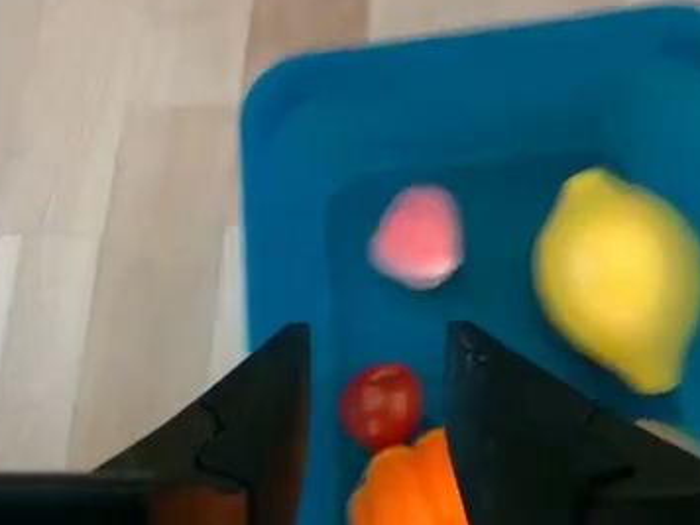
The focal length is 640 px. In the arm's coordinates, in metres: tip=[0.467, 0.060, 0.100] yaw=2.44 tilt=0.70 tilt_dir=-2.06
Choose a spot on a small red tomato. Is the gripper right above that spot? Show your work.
Small red tomato: pixel (380, 402)
Where the gripper would land: (408, 395)
Offset right in the image ≈ -0.008 m
Offset up in the image ≈ -0.001 m
Image right, in the arm's axes = (cos(yaw), sin(yaw)) = (cos(2.44), sin(2.44)) = (-0.764, 0.645)
Image up, in the arm's axes = (-sin(yaw), cos(yaw)) = (-0.645, -0.764)
Move = offset right × image right + offset up × image up = -0.008 × (-0.764, 0.645) + (-0.001) × (-0.645, -0.764) = (0.007, -0.004) m
New position = tip + move = (0.467, 0.060) + (0.007, -0.004) = (0.474, 0.056) m
Distance to move = √(0.007² + (-0.004)²) = 0.008 m
Lined up (within 0.02 m)? 0.008 < 0.02, so yes
